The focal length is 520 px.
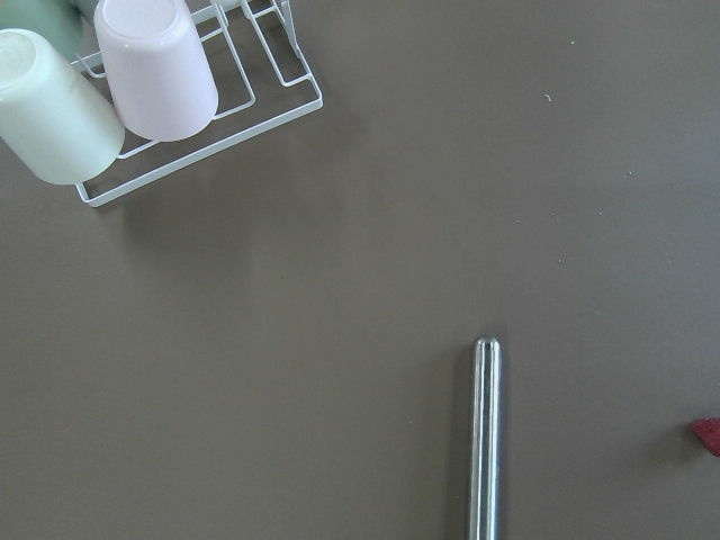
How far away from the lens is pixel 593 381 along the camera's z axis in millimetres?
439

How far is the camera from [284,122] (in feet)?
1.560

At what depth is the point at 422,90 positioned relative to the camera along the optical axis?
1.591ft

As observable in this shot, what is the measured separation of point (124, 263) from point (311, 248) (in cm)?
16.1

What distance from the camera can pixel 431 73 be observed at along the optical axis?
1.602 ft

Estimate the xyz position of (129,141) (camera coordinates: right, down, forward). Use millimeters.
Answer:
(-207, -118, 469)

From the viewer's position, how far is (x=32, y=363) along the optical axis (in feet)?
1.427

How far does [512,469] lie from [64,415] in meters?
0.368

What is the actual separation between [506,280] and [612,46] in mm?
253

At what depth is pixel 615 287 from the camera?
1.489ft

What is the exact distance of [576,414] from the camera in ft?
1.424

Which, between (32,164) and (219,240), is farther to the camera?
(219,240)

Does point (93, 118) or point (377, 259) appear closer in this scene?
point (93, 118)

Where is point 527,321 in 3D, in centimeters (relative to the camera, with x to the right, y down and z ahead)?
(14.2, 4.1, 44.7)

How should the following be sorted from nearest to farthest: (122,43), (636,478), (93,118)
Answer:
(122,43) < (93,118) < (636,478)

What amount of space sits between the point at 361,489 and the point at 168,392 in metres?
0.177

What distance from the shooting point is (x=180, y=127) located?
37.5 centimetres

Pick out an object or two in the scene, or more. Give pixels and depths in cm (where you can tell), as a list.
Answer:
- muddler (485,439): 41.8 cm
- wire cup rack (205,152)
